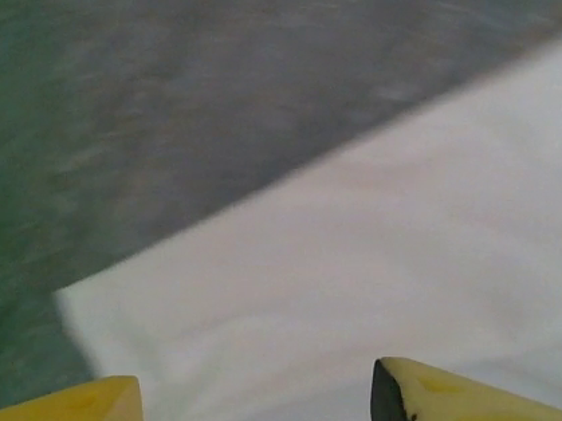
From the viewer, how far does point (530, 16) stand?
19.1 centimetres

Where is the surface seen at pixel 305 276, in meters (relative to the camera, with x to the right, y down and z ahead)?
(0.009, 0.026, 0.212)

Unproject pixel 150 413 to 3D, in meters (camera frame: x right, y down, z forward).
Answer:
(-0.057, 0.089, 0.230)

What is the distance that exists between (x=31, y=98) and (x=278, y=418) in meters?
0.193

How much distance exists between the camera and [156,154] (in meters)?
0.234

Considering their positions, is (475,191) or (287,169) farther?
(287,169)

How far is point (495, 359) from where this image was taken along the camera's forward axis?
0.622 ft

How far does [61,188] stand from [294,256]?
121mm

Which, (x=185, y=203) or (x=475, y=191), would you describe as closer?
(x=475, y=191)

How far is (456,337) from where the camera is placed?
0.635 ft

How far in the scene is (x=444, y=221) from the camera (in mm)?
197

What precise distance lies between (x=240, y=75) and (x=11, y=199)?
0.135m

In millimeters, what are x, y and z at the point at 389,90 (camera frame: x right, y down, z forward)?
(42, -46, 205)

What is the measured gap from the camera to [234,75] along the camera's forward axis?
8.85 inches

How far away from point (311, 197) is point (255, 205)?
0.079ft

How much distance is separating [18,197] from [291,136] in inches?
5.70

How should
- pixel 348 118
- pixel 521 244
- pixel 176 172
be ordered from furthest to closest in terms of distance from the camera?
pixel 176 172 > pixel 348 118 > pixel 521 244

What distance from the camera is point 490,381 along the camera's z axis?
19.0 centimetres

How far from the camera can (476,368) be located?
0.628ft

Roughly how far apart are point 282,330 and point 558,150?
0.121m

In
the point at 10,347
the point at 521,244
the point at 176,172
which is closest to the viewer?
the point at 521,244

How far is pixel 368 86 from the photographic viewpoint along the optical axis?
0.207 m

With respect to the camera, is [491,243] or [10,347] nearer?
[491,243]
